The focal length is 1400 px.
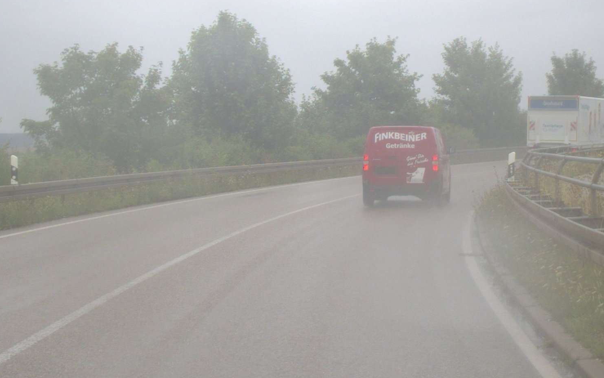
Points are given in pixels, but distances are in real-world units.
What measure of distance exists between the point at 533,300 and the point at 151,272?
5.12 metres

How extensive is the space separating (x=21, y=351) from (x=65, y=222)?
15.9 m

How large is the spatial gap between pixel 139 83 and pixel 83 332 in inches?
1273

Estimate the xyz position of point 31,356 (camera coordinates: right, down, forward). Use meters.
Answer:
(-1.94, 1.19, 10.03)

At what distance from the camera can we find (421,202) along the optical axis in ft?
105

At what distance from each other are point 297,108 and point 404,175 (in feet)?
83.2

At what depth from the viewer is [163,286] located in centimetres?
1475

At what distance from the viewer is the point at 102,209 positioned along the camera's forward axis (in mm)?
29959

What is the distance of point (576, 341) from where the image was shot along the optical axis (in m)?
10.3

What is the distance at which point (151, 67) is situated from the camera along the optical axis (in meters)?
45.0

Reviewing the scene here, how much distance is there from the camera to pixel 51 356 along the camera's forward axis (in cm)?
997

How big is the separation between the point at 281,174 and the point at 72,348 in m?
39.3

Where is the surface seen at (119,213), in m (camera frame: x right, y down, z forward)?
(-3.76, 0.51, 28.91)

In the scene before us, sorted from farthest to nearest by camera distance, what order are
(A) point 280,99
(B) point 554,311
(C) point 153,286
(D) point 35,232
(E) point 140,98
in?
(A) point 280,99
(E) point 140,98
(D) point 35,232
(C) point 153,286
(B) point 554,311

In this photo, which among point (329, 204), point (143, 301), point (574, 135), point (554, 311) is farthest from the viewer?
point (574, 135)

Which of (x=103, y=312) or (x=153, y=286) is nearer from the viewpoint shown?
(x=103, y=312)

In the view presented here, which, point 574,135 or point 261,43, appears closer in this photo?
point 261,43

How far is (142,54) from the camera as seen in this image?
144 ft

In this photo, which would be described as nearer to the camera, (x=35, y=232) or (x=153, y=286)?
(x=153, y=286)

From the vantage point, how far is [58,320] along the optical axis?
38.8 ft

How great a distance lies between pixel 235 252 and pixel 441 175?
1338 cm

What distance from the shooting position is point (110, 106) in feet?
141

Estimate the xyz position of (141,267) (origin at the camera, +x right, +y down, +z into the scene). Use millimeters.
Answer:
(-1940, 944, 16896)
